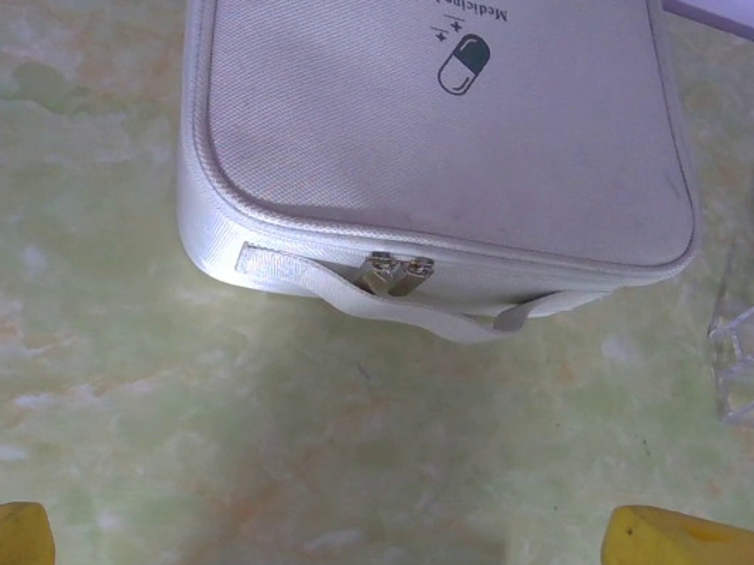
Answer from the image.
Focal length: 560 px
Q1. To back the gripper away from the bag at <432, 140> along the image's horizontal axis, should it move left or right?
A1. left

Q2. To place the tray at <746, 353> at the bag at <432, 140>, which direction across the image would it travel, left or right?
A2. left

Q3. what's the camera-frame offset from the strap at <432, 312> to the tray at <746, 353> (left/right, up/down, forward/back)? Report lengths in cm.
A3. right 24.8, down 2.6 and forward 13.0

